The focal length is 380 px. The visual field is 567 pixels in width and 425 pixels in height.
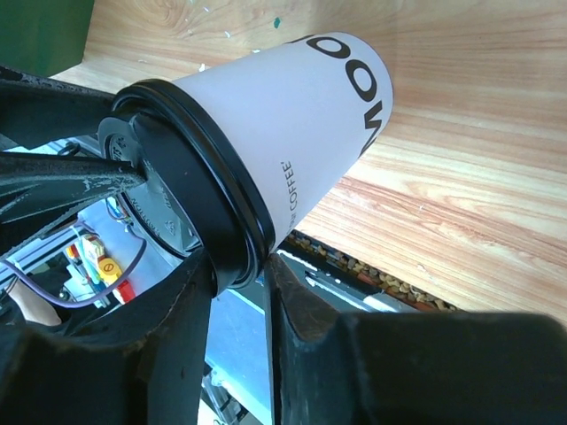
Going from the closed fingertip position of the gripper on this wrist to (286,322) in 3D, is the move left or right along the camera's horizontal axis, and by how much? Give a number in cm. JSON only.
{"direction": "right", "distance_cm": 1.9}

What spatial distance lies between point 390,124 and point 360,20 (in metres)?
0.051

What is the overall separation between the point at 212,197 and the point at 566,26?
0.129m

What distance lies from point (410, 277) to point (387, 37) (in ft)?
0.480

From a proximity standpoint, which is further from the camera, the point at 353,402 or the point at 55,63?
the point at 55,63

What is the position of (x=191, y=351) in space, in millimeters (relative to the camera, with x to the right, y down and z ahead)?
(-25, 38, 101)

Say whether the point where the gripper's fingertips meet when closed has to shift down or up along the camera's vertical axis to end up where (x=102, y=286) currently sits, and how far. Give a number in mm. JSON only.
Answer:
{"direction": "down", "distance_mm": 203}

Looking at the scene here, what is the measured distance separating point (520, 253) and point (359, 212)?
0.089m

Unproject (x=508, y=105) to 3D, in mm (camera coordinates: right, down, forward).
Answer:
(89, -42, 157)

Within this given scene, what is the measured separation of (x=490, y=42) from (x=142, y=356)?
0.160 meters

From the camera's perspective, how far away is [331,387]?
0.132ft

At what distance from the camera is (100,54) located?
0.365m

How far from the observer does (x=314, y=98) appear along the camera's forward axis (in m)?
0.139

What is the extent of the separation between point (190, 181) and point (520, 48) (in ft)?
0.422

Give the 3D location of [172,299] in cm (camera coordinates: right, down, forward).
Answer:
(-2.7, 2.1, 9.1)

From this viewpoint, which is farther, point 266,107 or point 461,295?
point 461,295

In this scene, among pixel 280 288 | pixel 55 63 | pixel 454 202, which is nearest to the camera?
pixel 280 288

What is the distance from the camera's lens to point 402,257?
0.244 metres

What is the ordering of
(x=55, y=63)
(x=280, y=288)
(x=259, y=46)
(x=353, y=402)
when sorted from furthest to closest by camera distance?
(x=55, y=63), (x=259, y=46), (x=280, y=288), (x=353, y=402)

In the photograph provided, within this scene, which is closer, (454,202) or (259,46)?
(454,202)

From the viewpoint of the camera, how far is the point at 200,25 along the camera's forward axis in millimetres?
246

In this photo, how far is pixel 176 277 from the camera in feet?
0.353

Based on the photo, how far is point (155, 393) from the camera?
0.217 feet

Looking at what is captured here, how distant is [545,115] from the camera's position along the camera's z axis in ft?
0.493

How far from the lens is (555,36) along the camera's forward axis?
13.5cm

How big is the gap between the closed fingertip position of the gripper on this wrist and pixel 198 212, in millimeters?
43

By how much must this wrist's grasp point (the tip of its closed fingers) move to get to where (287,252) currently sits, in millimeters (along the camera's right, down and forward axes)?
(21, 18, 190)
